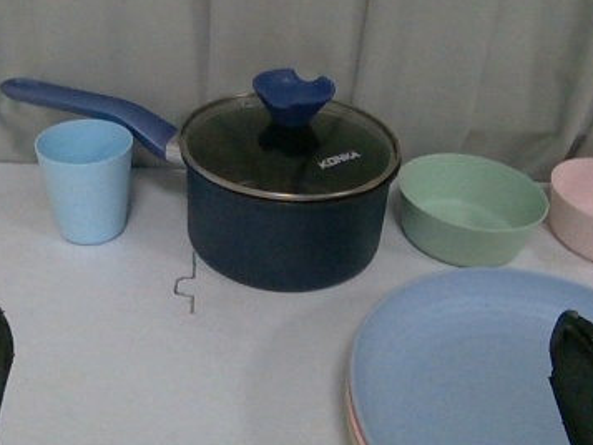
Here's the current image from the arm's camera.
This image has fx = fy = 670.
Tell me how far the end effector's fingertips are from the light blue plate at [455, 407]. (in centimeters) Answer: 35
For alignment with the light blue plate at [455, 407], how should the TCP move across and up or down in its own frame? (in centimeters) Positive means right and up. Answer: 14, -25
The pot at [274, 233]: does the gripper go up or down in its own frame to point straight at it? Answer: down
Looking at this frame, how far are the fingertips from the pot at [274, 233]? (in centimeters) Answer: 37
